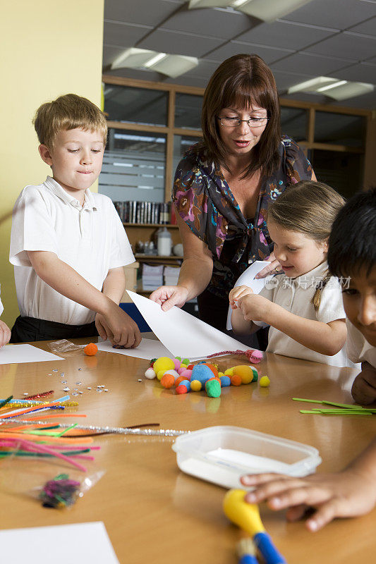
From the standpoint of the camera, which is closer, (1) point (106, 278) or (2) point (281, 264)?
(2) point (281, 264)

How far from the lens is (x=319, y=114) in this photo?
688 cm

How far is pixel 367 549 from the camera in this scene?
46cm

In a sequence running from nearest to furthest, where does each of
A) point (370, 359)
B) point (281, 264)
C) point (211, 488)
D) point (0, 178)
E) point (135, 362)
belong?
point (211, 488)
point (370, 359)
point (135, 362)
point (281, 264)
point (0, 178)

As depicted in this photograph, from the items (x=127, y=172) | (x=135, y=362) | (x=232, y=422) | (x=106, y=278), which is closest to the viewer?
(x=232, y=422)

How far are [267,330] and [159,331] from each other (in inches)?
22.1

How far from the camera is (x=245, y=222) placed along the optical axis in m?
1.73

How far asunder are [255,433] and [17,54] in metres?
2.20

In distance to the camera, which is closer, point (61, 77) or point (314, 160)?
point (61, 77)

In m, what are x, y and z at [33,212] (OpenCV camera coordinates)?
(-0.47, -0.21, 1.60)

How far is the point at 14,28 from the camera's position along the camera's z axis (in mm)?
2291

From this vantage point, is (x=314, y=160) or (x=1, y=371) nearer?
(x=1, y=371)

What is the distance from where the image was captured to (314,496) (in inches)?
19.3

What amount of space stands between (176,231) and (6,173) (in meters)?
4.06

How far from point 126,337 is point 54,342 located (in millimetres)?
224

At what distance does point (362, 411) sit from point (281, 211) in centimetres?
72

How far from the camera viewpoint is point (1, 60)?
227 centimetres

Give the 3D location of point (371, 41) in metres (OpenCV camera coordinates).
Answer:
(1.59, -2.08, 4.60)

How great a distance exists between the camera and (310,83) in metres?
5.91

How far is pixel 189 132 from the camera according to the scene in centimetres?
648

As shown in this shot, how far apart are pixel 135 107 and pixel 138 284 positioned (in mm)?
2102

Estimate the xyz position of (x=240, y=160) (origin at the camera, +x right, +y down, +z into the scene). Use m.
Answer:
(0.17, -0.40, 1.75)

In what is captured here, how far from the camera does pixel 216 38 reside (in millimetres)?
4605
